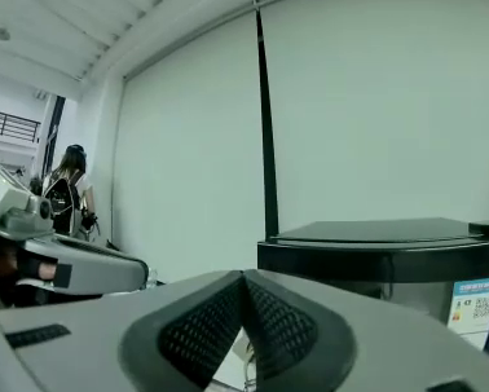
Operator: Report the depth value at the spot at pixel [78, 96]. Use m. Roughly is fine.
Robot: Approx. 2.2 meters
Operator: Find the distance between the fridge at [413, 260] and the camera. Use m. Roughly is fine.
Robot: Approx. 0.2 meters
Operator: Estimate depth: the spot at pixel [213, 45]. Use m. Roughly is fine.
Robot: Approx. 1.3 meters
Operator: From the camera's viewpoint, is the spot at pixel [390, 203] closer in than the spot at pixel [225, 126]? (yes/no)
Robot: Yes
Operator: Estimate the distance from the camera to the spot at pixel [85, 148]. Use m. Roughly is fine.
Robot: Approx. 1.8 meters
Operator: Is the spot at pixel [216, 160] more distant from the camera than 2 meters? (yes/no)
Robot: No
